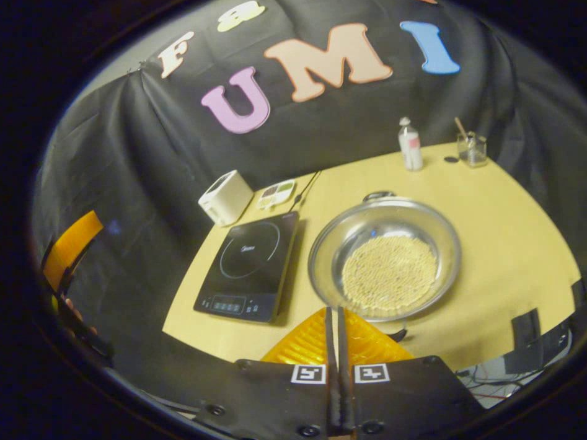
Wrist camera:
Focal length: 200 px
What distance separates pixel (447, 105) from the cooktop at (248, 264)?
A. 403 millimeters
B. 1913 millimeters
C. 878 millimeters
C

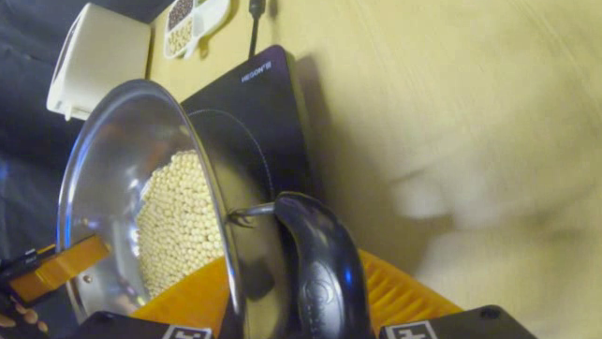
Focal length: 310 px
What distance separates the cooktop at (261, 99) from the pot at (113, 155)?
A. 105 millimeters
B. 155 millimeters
B

